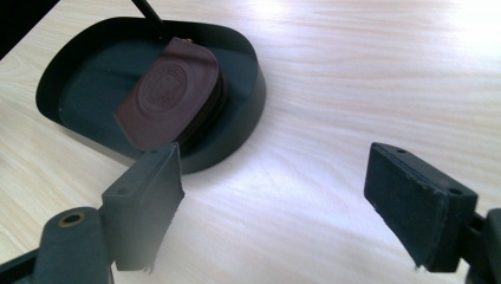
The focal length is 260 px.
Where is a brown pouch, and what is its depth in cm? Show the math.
Location: (171, 105)
Edges: (137, 148), (212, 54)
Span in the image = √((212 - 137)² + (148 - 54)²) = 120 px
Physical span ≈ 10.4 cm
Depth = focal length · physical span / span in the image = 260 · 10.4 / 120 = 22.5 cm
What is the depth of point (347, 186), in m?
0.181
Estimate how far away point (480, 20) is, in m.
0.206
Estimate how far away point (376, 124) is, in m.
0.194
